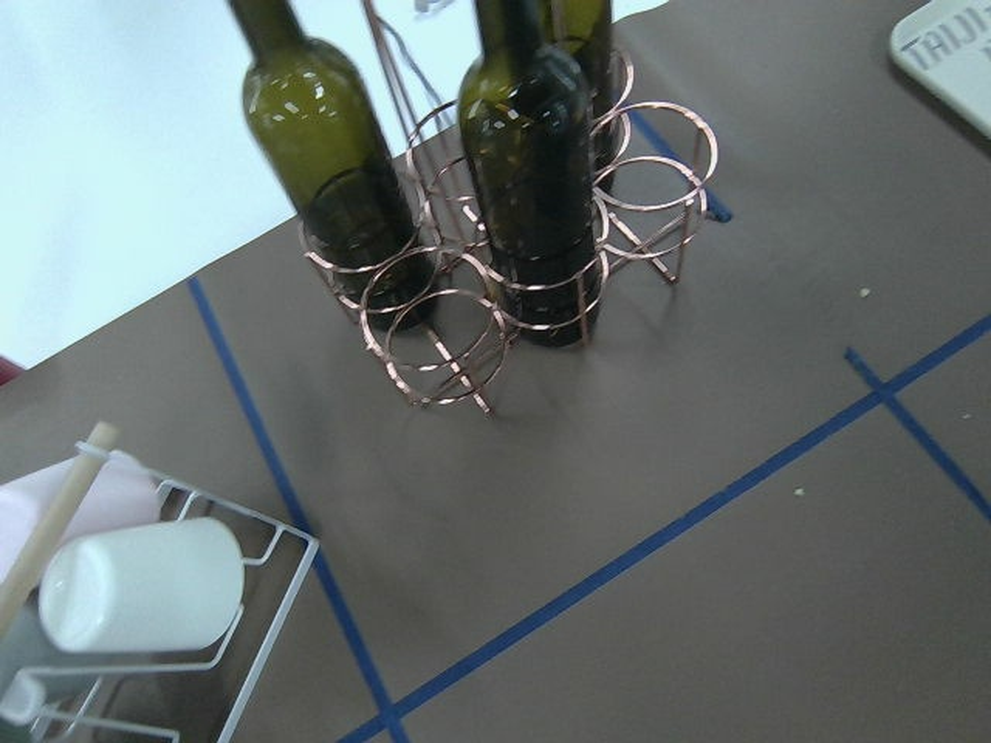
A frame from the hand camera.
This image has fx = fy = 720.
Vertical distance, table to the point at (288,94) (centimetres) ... 21.6
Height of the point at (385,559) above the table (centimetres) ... 0.0
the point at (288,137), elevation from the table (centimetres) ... 19.8
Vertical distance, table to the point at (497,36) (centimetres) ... 24.1
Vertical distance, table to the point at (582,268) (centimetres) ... 8.2
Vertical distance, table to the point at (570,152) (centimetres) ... 18.2
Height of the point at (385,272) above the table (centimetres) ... 7.4
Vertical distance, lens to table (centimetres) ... 49.9
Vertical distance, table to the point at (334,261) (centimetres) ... 9.6
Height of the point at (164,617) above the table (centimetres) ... 14.6
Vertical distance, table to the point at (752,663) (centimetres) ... 0.0
